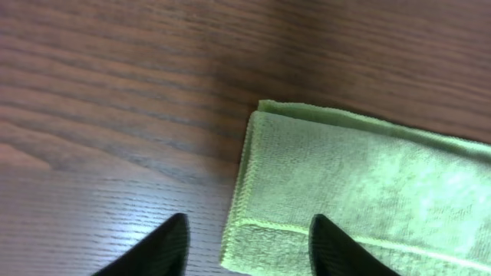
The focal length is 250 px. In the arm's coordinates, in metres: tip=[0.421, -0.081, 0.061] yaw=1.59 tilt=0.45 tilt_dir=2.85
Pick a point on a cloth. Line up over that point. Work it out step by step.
Cloth: at (394, 179)
Where the gripper would land: (229, 186)
Offset right in the image: about 0.122 m
Offset up in the image: about 0.002 m
Image right, in the arm's axes = (cos(yaw), sin(yaw)) = (cos(1.59), sin(1.59)) = (-0.019, 1.000)
Image up, in the arm's axes = (-sin(yaw), cos(yaw)) = (-1.000, -0.019)
Move = offset right * image right + offset up * image up = 0.122 * (-0.019, 1.000) + 0.002 * (-1.000, -0.019) = (-0.004, 0.122) m
New position = tip + move = (0.421, -0.081) + (-0.004, 0.122) = (0.417, 0.041) m
Length of the move = sqrt((-0.004)^2 + 0.122^2) = 0.122 m
Lined up to begin with (within 0.02 m)? 0.122 >= 0.02, so no
